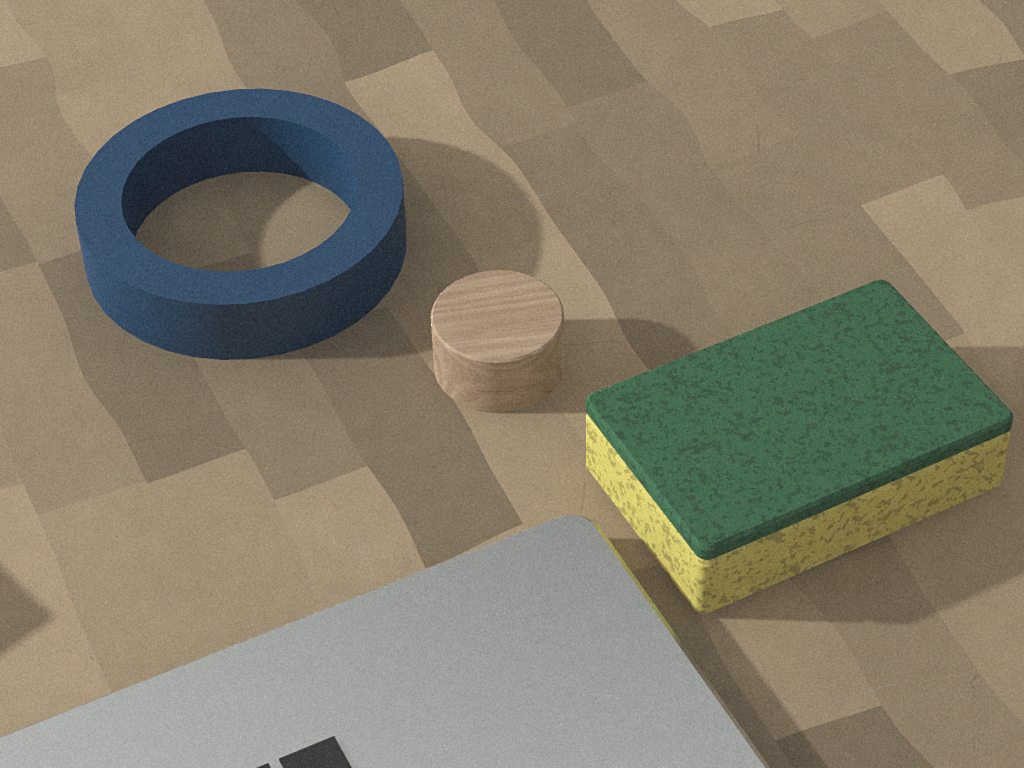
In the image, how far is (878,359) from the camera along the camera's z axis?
723mm

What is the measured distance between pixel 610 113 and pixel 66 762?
0.320 m

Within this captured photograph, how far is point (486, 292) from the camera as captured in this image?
0.758m

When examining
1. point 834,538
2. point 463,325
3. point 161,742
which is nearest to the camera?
point 161,742

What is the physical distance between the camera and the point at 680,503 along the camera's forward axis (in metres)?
0.684

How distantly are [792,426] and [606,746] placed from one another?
0.115m

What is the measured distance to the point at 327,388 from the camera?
762 millimetres

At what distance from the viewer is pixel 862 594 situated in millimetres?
699

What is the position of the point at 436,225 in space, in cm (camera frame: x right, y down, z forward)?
(-2.5, -5.3, 81.4)

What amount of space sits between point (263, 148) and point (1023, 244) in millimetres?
255

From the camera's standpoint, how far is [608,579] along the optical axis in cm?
68.9

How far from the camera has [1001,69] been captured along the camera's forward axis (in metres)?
0.865

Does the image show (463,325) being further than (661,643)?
Yes

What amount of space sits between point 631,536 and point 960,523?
9.6 centimetres

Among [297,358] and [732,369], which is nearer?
[732,369]

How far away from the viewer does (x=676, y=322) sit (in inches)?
30.66

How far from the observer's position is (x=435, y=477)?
2.409ft

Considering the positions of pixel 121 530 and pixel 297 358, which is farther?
pixel 297 358

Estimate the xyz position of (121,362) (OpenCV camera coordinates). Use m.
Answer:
(-0.123, -0.007, 0.772)

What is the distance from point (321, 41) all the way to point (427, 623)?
28.4 centimetres

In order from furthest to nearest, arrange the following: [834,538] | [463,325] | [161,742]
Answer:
[463,325]
[834,538]
[161,742]

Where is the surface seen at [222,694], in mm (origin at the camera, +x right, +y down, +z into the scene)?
(-78, 84, 664)

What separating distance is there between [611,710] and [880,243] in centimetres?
21.9
